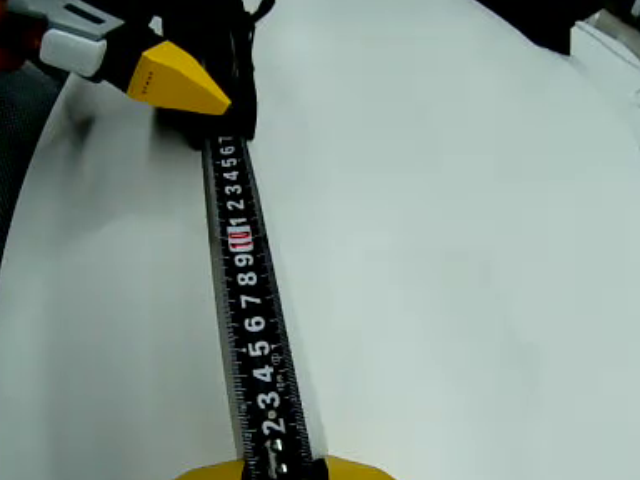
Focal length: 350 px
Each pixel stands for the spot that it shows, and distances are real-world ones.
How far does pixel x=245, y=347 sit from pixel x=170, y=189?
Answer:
10.2 cm
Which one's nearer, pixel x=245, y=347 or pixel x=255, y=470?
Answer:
Pixel x=255, y=470
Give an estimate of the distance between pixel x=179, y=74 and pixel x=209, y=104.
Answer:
2.3 cm
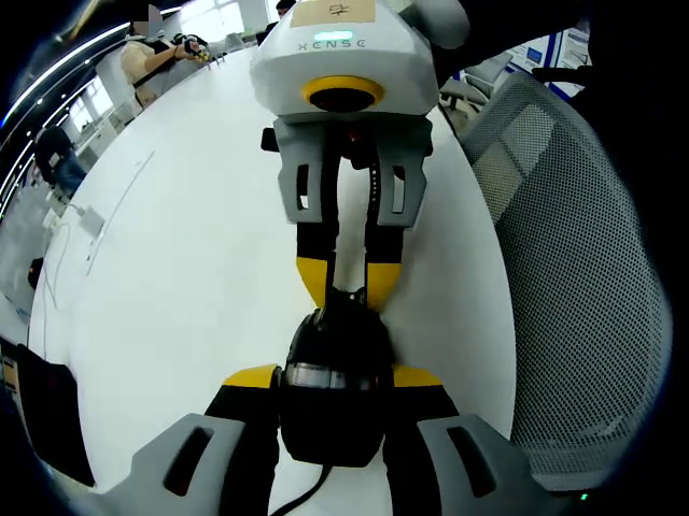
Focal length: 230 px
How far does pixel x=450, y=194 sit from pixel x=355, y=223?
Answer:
11.4 cm
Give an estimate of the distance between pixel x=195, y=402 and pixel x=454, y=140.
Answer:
43.4 cm
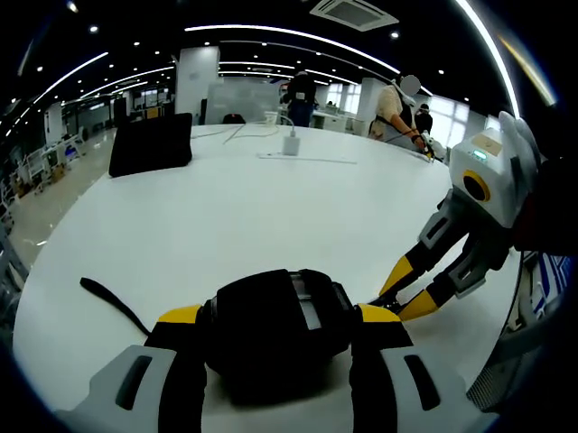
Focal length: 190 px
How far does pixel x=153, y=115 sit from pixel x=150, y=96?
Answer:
64.1 cm
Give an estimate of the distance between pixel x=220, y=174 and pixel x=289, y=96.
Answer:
266.9 cm
